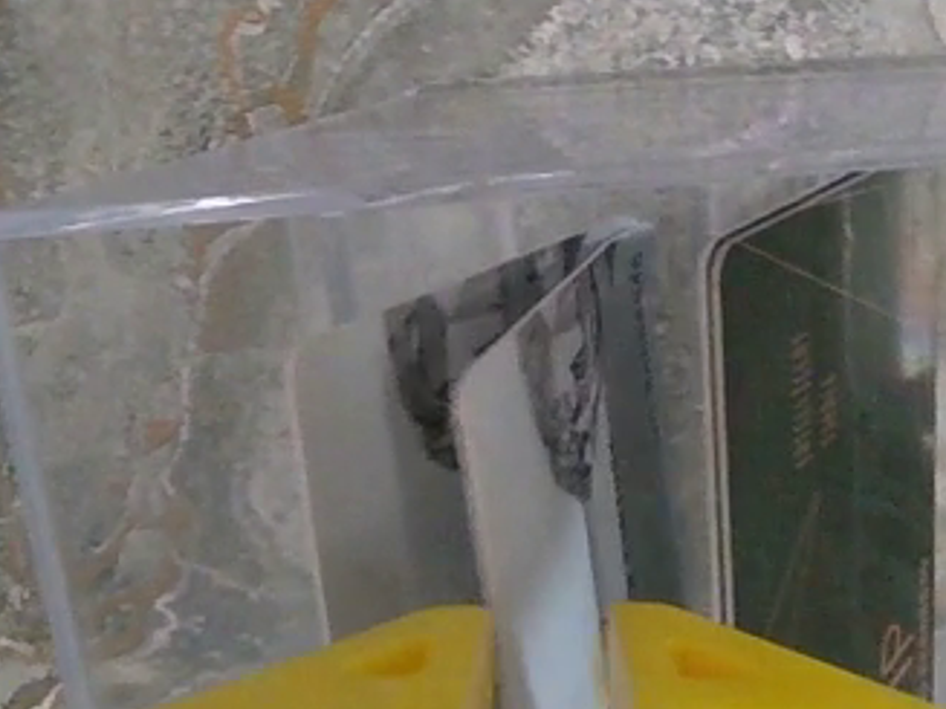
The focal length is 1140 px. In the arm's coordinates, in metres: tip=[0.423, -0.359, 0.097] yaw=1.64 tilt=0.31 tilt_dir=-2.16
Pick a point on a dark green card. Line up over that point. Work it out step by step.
Dark green card: pixel (820, 415)
Going straight down, the gripper lands at: (674, 360)
Error right in the picture ≈ 0.021 m
Error up in the picture ≈ 0.009 m (measured in the arm's xy plane; from this camera angle, the point appears below the landing spot)
Picture right, in the arm's axes = (cos(yaw), sin(yaw)) = (cos(1.64), sin(1.64)) = (-0.069, 0.998)
Picture up, in the arm's axes = (-sin(yaw), cos(yaw)) = (-0.998, -0.069)
Move = error right × picture right + error up × picture up = 0.021 × (-0.069, 0.998) + 0.009 × (-0.998, -0.069) = (-0.010, 0.020) m
Target = tip + move = (0.423, -0.359) + (-0.010, 0.020) = (0.413, -0.339) m
Distance to move = √((-0.010)² + 0.020²) = 0.022 m
Lined up before moving (within 0.02 m)? 0.022 ≥ 0.02, so no
